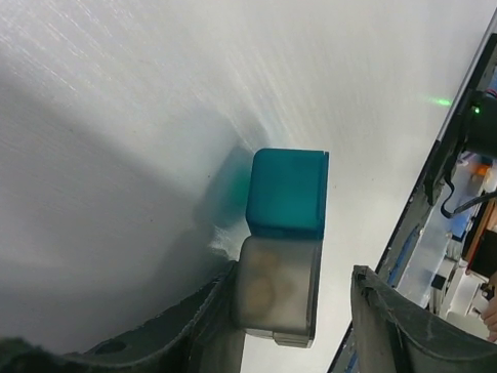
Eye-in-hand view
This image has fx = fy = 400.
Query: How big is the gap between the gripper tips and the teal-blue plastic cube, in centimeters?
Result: 3.9
